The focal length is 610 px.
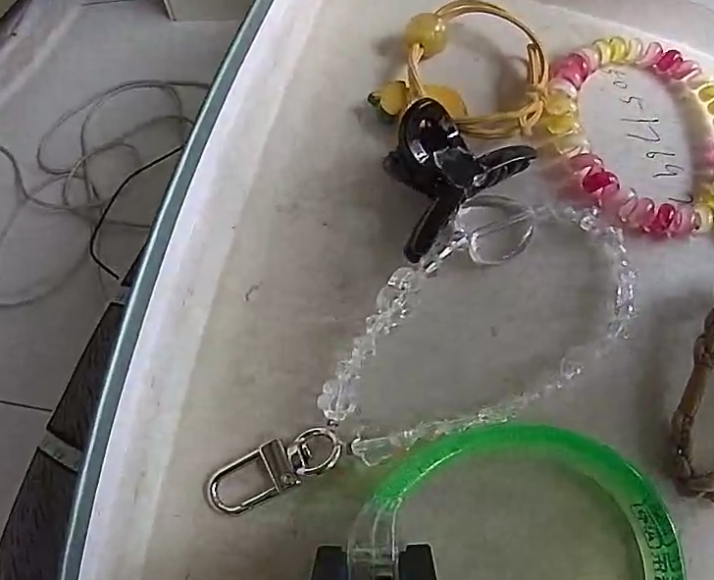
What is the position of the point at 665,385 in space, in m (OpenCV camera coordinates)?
(0.076, 0.021, 0.134)

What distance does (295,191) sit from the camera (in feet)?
0.523

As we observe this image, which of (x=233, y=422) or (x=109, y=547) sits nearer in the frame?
(x=109, y=547)

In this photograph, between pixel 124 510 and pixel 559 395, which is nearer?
pixel 124 510

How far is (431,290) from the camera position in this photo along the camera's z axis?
0.145 m

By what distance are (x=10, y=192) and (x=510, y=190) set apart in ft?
2.984

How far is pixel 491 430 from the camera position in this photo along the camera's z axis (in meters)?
0.128

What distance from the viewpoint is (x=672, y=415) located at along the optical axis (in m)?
0.131

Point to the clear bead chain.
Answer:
[468, 347]

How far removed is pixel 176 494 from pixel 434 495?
60 mm

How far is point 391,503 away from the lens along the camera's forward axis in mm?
123

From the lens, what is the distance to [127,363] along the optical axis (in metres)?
0.111

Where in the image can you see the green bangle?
(653, 523)

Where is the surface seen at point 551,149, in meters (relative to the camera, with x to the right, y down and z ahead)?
(0.052, -0.040, 0.157)

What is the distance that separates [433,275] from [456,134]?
0.035m

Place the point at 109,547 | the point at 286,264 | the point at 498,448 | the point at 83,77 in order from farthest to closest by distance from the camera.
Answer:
the point at 83,77 → the point at 286,264 → the point at 498,448 → the point at 109,547

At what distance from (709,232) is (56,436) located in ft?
0.605

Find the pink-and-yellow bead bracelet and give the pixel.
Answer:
[653,140]

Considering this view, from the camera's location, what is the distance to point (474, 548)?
122 mm

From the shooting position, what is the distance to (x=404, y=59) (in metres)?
0.176

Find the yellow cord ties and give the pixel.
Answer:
(468, 63)
